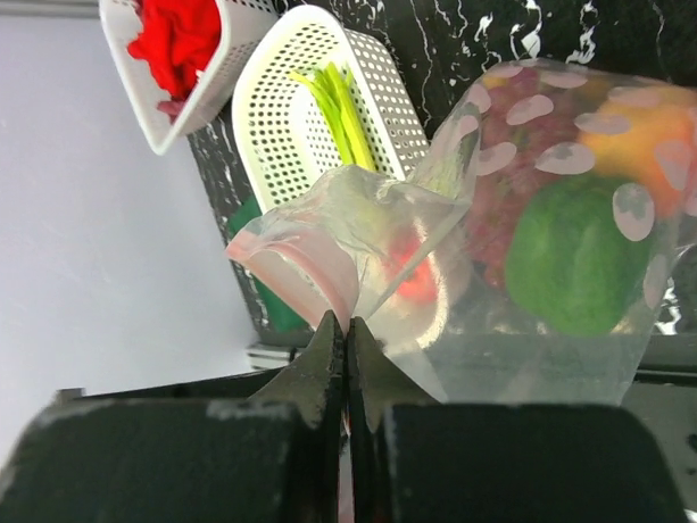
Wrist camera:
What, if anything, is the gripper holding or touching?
The gripper is pinching the edge of a clear plastic bag.
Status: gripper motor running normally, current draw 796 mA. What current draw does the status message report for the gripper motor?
The reported current draw is 796 mA.
depth check: the spot @ (x=335, y=108) beyond the spot at (x=607, y=305)?
yes
I'm trying to figure out how much farther back the spot at (x=210, y=208) is than the spot at (x=467, y=74). Any idea? In cm, please. A rough figure will do.
49 centimetres
What depth would a depth sensor at the camera report for the spot at (x=89, y=263)? In cm, please. A rough figure will do.
80 centimetres
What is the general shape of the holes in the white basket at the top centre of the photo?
Small and round
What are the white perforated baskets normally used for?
Holding or storing items
Is the spot at (x=66, y=378) or is the spot at (x=240, y=372) the farther one from the camera?
the spot at (x=240, y=372)
